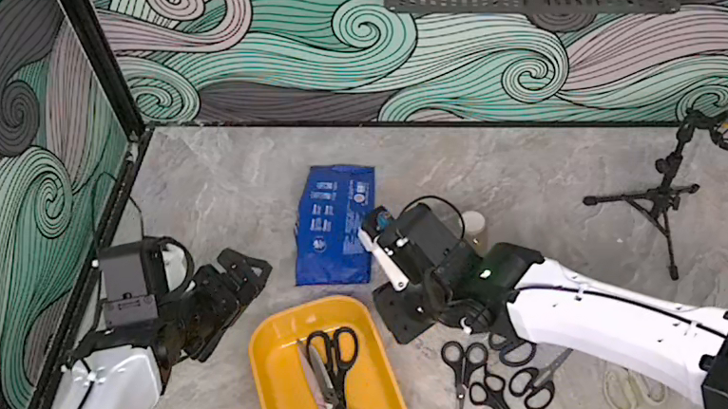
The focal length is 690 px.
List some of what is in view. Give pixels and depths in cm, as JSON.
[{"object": "small black scissors", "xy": [537, 386], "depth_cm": 92.3}]
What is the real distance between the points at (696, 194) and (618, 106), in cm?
21.5
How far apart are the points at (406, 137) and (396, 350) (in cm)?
41.1
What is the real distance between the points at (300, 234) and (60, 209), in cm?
36.3
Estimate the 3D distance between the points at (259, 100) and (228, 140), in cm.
9.4
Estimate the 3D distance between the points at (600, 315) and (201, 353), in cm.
48.3
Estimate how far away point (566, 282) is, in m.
0.596
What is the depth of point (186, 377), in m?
0.946
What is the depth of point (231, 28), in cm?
113.2
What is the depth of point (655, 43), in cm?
115.7
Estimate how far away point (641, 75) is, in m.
1.207
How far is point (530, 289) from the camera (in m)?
0.601
